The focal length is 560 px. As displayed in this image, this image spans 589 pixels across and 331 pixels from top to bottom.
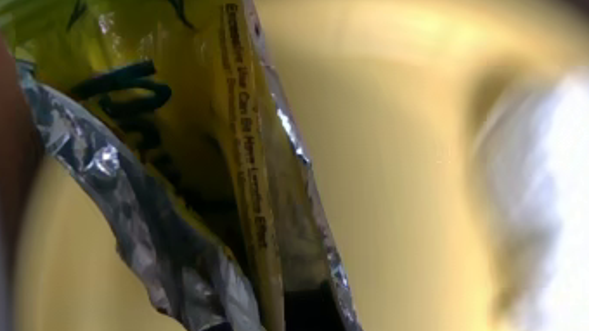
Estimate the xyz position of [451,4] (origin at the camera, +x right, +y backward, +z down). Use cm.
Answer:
(4.9, -17.8, -5.1)

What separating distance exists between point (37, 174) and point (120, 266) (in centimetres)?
4.2

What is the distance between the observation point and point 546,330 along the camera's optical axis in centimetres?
17.2

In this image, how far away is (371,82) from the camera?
0.615 ft

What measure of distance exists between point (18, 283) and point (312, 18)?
121mm

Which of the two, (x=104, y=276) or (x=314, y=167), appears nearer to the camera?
(x=104, y=276)

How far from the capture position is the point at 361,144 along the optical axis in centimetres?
18.5

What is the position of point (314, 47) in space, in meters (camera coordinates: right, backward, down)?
(0.006, -0.183, -0.038)

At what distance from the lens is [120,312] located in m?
0.16

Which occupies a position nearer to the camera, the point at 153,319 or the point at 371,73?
the point at 153,319

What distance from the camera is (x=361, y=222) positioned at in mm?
179

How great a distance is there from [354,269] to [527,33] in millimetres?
90

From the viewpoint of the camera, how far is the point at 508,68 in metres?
0.18

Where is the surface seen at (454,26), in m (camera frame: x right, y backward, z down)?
(0.051, -0.181, -0.044)

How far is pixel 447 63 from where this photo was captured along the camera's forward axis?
0.19 metres

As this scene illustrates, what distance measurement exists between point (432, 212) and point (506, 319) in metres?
0.04

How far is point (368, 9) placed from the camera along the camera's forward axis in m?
0.18

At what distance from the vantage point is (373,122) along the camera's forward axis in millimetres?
186

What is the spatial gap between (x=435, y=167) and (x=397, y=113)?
21 millimetres

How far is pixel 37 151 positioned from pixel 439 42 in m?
0.14
